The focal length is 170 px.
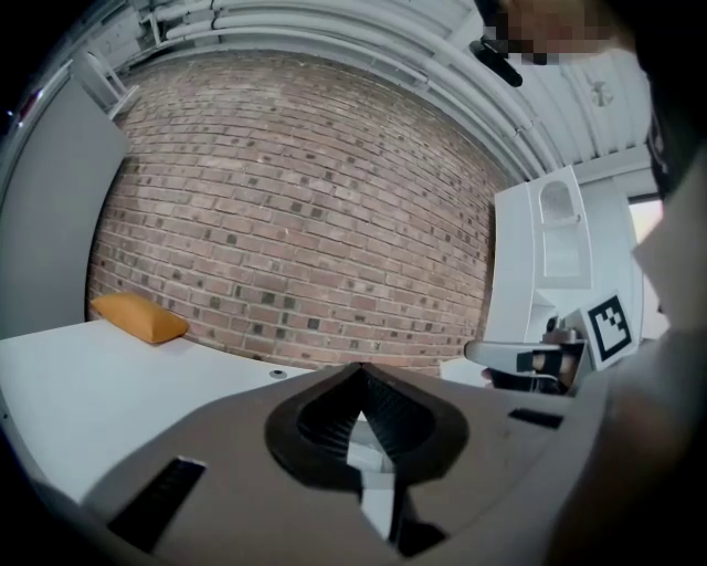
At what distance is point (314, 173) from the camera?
591mm

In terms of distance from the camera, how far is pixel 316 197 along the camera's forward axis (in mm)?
596

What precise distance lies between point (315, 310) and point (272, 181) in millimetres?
521

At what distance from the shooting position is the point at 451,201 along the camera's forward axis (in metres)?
0.807

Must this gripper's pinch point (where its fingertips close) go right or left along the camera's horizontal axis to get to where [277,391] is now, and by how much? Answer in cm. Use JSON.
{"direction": "left", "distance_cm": 4.4}

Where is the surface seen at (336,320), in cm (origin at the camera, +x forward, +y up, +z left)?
(62.2, -14.7, 7.1)

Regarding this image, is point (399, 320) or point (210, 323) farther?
point (399, 320)

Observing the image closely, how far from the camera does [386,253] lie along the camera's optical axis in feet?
2.241

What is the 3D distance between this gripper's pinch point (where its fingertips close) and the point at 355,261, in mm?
550

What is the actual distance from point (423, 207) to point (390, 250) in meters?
0.305

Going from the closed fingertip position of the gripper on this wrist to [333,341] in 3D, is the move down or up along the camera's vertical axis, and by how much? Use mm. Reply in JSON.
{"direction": "down", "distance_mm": 177}

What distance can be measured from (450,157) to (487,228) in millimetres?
524

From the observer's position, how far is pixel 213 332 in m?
0.485

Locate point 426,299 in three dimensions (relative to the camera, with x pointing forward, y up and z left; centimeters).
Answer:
(74.8, -8.3, -34.0)

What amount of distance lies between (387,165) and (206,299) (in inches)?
37.25

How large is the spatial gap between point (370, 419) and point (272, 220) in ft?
2.097

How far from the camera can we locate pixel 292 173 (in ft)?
1.856

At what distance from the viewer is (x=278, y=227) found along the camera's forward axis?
558 mm

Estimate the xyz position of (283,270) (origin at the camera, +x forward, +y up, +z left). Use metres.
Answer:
(0.565, 0.040, 0.256)

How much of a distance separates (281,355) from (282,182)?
2.151ft

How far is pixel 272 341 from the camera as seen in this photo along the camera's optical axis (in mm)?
551

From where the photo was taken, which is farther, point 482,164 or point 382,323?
point 482,164

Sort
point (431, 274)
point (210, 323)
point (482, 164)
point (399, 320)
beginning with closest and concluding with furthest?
point (210, 323) < point (399, 320) < point (431, 274) < point (482, 164)

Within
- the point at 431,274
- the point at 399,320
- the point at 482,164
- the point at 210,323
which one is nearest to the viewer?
the point at 210,323

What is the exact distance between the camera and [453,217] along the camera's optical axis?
0.808 metres

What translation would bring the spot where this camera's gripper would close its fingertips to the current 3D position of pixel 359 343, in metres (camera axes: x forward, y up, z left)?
(0.540, -0.197, -0.010)

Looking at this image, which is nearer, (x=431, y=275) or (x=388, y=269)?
(x=388, y=269)
